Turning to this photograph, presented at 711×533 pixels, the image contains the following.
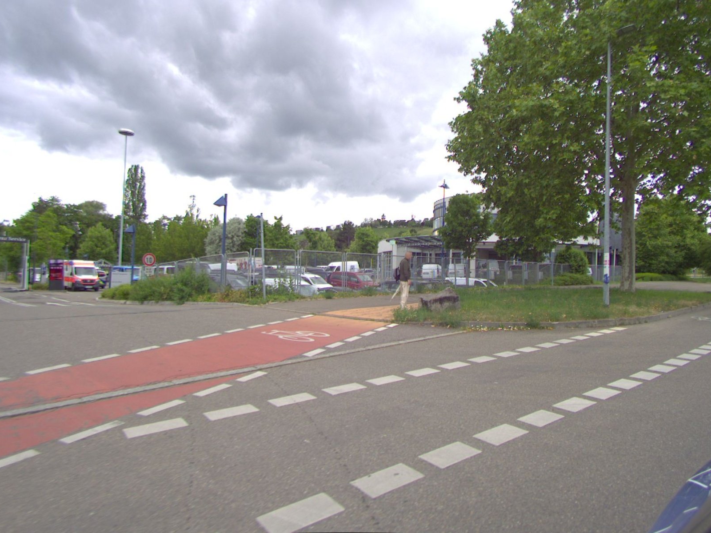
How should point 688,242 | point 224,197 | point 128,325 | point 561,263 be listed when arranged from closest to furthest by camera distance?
1. point 128,325
2. point 224,197
3. point 561,263
4. point 688,242

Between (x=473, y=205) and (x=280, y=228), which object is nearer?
(x=473, y=205)

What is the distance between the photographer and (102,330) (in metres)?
8.57

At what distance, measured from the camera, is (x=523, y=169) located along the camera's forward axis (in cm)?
1633

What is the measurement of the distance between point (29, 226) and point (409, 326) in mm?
44573

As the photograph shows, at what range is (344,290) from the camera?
17861mm

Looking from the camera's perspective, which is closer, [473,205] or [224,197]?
[224,197]

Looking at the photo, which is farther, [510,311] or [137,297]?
[137,297]

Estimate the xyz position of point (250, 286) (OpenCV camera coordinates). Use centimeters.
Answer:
(-352, 65, 1476)

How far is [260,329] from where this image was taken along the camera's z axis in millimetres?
9114

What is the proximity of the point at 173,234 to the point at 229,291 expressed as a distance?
228ft

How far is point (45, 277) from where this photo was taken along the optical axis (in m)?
39.5

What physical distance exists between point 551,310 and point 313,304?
6.69m

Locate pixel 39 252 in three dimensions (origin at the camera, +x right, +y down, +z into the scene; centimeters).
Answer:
(-2656, -117, 3662)

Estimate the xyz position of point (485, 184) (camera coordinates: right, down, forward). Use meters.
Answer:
(5.77, -3.49, 19.65)

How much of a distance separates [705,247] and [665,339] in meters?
56.9

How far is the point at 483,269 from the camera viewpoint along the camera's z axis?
26.2 metres

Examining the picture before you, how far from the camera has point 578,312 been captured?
11.4 metres

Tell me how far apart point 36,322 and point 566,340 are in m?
11.0

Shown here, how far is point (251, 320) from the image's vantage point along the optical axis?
1027 cm

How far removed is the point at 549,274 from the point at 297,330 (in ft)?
109

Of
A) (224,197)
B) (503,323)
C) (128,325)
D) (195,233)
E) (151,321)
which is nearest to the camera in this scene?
(128,325)

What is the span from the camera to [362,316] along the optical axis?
11444 millimetres
